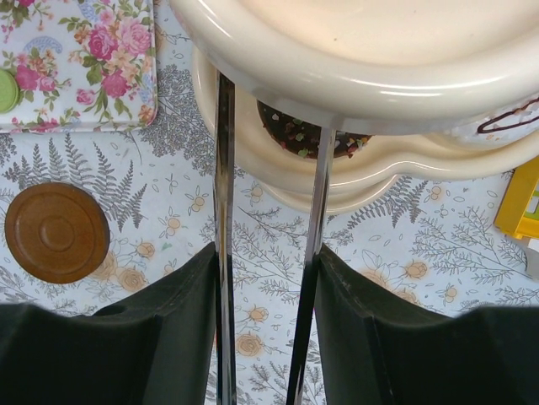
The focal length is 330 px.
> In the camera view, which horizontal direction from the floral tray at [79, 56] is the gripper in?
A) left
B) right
B
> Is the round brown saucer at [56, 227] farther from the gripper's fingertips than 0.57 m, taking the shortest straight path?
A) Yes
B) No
B
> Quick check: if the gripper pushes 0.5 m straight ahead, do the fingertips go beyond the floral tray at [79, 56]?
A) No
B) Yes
B
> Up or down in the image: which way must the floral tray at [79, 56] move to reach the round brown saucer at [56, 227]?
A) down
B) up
A
